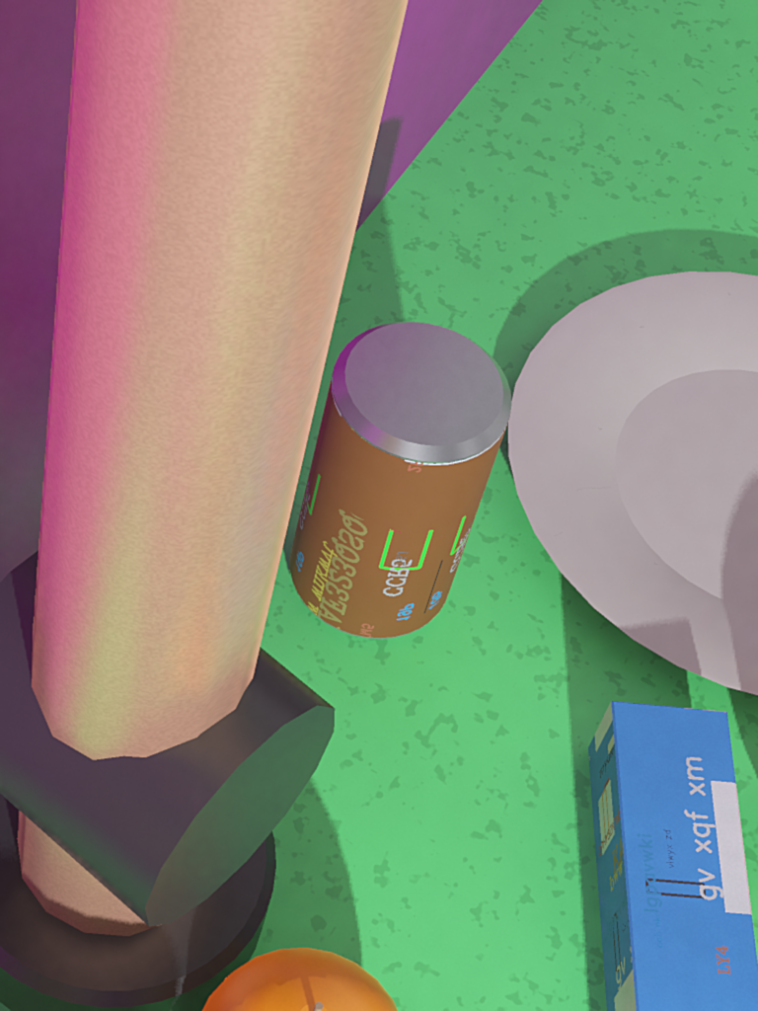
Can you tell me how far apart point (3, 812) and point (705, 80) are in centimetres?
56.7

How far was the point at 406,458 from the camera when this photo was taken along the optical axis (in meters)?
0.719

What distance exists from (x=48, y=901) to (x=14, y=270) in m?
0.214

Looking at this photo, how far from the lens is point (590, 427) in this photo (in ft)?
2.918

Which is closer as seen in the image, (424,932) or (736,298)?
(424,932)

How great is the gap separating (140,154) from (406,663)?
424 mm

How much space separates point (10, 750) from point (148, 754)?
0.047 m

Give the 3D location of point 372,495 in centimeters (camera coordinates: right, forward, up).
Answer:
(-0.2, 74.0, 0.4)

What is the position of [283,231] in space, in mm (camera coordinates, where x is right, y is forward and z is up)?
(-20, 426, 57)

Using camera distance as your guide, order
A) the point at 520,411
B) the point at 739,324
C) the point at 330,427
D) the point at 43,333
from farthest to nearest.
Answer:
the point at 739,324
the point at 520,411
the point at 330,427
the point at 43,333

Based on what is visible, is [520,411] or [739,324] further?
[739,324]

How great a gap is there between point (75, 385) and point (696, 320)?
1.669 ft

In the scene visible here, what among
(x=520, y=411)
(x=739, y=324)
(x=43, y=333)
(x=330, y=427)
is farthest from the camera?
(x=739, y=324)

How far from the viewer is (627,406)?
2.970 ft

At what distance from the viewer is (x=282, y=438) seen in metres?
0.492

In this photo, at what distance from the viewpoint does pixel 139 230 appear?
16.78 inches

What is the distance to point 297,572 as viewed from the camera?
0.809m

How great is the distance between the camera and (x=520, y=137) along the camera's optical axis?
1008mm

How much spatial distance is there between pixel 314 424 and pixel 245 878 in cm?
23.8

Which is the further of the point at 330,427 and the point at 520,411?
the point at 520,411

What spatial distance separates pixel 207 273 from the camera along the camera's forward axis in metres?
0.431

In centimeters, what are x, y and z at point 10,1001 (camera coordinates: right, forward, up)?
(-12.4, 68.7, -16.6)

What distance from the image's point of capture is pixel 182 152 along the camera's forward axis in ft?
1.329
